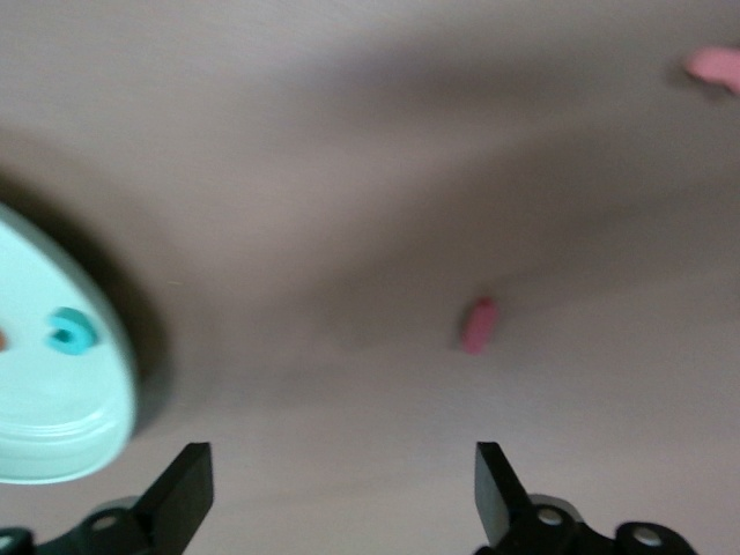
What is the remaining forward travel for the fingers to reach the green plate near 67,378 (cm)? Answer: 7.6 cm
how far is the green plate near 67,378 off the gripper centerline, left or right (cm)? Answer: Left 15.5 cm
